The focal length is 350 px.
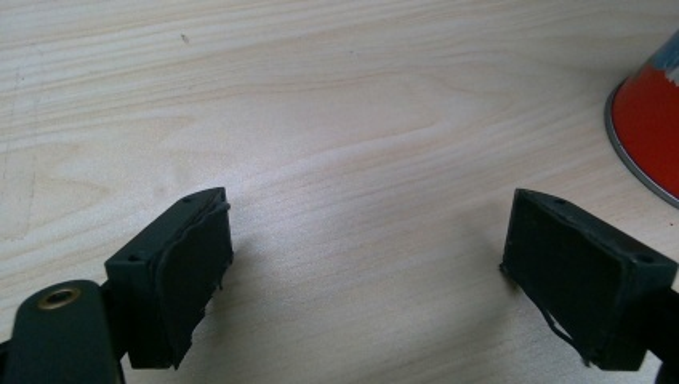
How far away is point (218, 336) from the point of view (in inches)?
3.53

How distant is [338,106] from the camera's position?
12.8 cm

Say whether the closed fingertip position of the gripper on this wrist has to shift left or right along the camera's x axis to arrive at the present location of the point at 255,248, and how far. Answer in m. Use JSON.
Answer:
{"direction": "left", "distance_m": 0.034}

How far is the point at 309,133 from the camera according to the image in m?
0.122

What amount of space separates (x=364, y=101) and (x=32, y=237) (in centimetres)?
11.4

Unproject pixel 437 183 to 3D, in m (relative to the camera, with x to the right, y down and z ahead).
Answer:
(0.032, -0.003, 0.112)

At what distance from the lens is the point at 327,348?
0.088 m

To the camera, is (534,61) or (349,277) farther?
(534,61)

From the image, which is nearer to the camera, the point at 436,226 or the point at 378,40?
the point at 436,226

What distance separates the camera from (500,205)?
0.109 metres

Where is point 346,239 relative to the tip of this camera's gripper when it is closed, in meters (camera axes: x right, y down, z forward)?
(-0.008, 0.006, -0.011)

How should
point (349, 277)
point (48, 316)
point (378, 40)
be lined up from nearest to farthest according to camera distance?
point (48, 316) < point (349, 277) < point (378, 40)

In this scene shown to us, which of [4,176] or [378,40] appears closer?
[4,176]

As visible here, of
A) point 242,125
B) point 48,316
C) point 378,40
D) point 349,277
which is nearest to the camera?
point 48,316

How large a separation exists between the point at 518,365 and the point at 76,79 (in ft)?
0.585

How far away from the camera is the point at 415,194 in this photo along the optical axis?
11.0 cm

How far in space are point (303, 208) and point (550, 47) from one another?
0.412 ft

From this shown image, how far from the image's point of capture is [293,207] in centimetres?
10.8

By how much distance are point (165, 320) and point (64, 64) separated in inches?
5.28

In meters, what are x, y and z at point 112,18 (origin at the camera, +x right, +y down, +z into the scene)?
(-0.101, -0.077, 0.153)

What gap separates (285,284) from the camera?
0.096m

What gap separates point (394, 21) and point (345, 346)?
133mm

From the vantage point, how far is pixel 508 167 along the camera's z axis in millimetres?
116

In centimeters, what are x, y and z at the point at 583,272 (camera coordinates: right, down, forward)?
(4.6, 1.5, 6.6)

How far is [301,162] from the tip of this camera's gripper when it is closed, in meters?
0.028

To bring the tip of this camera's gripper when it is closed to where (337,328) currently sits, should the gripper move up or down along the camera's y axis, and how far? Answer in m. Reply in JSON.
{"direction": "down", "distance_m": 0.028}

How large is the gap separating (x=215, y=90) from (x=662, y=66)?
150mm
